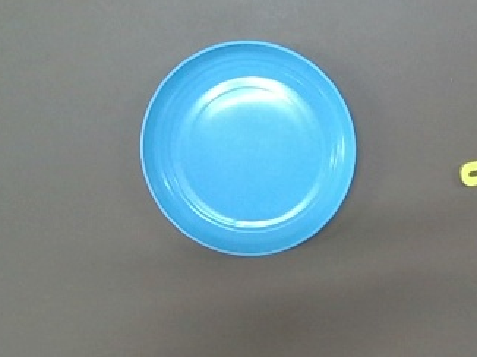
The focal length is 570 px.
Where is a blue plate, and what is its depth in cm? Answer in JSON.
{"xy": [246, 130], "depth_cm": 53.6}
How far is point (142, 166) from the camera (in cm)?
52.1
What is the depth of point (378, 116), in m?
0.542
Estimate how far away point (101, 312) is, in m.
0.566
